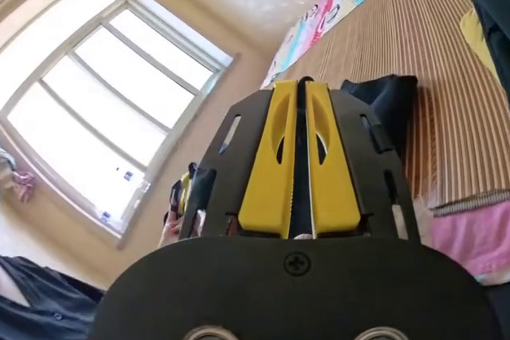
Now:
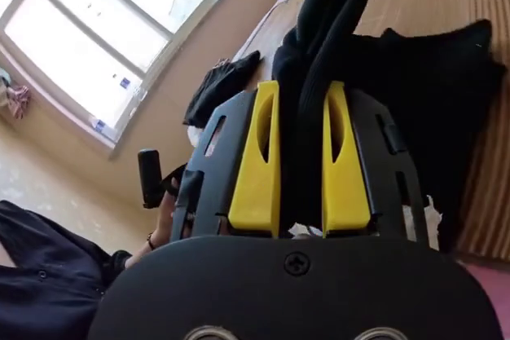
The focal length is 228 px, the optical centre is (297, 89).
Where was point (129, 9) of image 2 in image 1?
[127, 107]
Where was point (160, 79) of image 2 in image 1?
[161, 171]
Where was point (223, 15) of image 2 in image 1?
[214, 108]
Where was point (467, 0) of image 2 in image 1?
[395, 44]
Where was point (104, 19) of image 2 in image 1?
[104, 117]
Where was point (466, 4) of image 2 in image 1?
[395, 47]
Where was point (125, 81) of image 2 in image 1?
[128, 174]
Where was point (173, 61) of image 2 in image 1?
[171, 154]
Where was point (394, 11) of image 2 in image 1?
[347, 70]
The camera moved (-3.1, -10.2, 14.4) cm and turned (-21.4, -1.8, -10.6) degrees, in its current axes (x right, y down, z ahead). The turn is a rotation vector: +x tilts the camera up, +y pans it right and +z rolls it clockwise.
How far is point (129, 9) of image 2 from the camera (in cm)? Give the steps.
In image 1: (127, 107)
Lens distortion: too large to triangulate
Depth by eye: about 172.7 cm
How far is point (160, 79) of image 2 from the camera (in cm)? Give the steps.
In image 1: (161, 171)
Lens distortion: too large to triangulate
Depth by eye: about 177.1 cm
